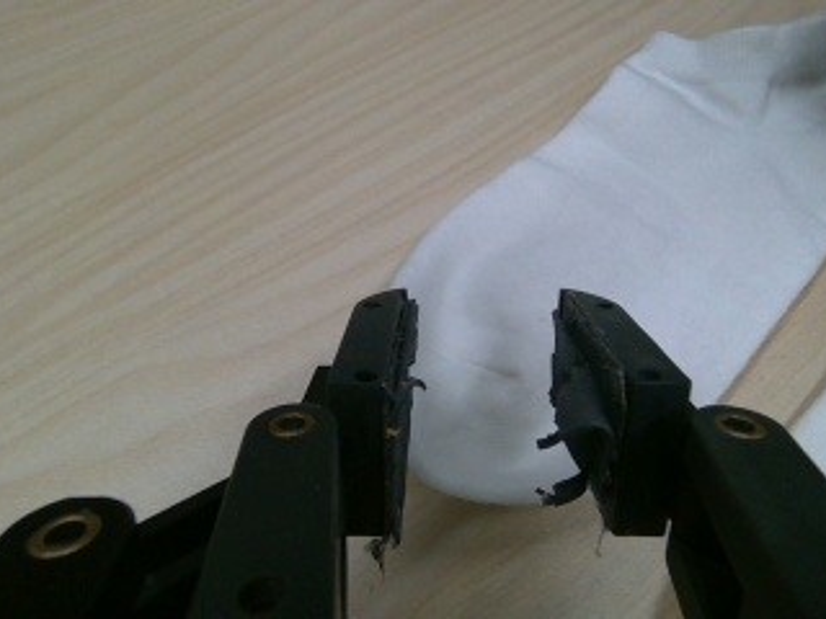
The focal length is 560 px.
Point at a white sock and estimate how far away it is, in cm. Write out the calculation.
Position in the image: (724, 163)
Edges: (541, 148), (736, 372)
Size in pixels = √((736 − 541)² + (372 − 148)²) = 297 px
Real size ≈ 8.4 cm
Distance from the camera = focal length × real size ÷ size in pixels = 560 × 8.4 ÷ 297 = 15.8 cm
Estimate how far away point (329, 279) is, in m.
0.145
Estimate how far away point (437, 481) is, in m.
0.117
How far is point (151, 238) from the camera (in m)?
0.150
